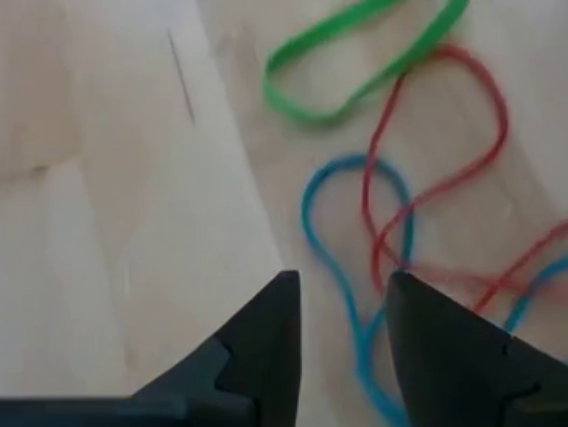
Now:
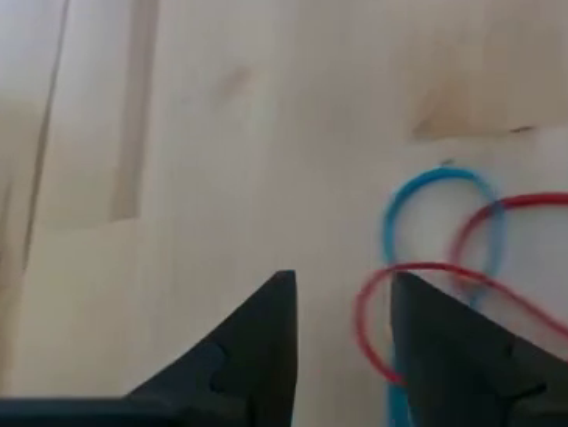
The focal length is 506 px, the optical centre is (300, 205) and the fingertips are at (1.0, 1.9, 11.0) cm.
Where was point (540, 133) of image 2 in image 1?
[51, 171]
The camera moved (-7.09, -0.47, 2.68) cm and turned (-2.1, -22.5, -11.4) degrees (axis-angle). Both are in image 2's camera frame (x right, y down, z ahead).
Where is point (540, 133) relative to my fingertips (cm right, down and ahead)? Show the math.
Same point in image 1: (51, 171)
Lens distortion: small
With the camera's turn undone = (51, 171) rotated by (2.1, 22.5, 11.4) degrees = (278, 131)
Shift in x = 278 - 540 = -262 px
Pixels from centre = 278 - 300 = -22 px
Depth = (focal length × move right - pixels from centre × move ahead) / shift = (506 × (-7.09) - (-22) × 2.68) / (-262) = (-3587.54 - (-58.96)) / (-262) = -3528.58 / (-262) = 13.5 cm
Right of the camera = (x - centre x) × depth / focal length = (540 - 300) × 13.5 / 506 = 6.4 cm
Down from the camera = (y - centre y) × depth / focal length = (133 - 205) × 13.5 / 506 = -1.9 cm
From the fingertips = (right, down, depth) - fingertips = (6.4, -1.9, 13.5) - (1.0, 1.9, 11.0) = (5.4, -3.8, 2.5) cm
Between the fingers? no
